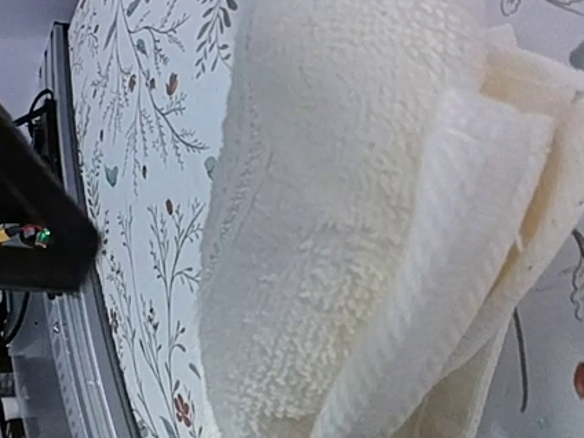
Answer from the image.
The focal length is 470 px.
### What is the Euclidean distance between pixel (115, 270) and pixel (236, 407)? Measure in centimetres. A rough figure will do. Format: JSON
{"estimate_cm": 22}

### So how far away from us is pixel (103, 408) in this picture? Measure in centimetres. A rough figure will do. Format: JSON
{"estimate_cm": 30}

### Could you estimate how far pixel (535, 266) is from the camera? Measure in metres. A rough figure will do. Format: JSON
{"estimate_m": 0.08}

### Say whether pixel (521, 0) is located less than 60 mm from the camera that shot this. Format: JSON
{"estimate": false}

